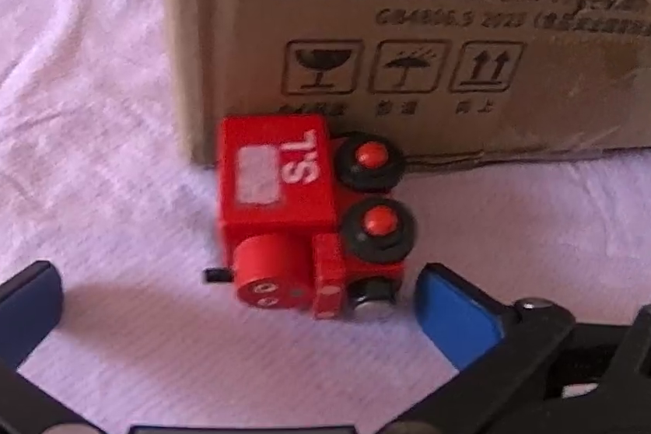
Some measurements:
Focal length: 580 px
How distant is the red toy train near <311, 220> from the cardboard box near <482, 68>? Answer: 66 mm.
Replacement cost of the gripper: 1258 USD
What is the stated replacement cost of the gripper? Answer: 1258 USD
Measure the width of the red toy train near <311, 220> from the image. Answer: 49 mm.
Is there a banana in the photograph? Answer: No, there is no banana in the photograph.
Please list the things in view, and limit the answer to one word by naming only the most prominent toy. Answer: Train
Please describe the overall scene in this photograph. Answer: A red toy vehicle with black wheels lies on its side on a pale pinkish cloth. A brown cardboard box printed with handling symbols stands behind it. The black jaws of a gripper with blue pads are visible at the lower edges of the photograph.
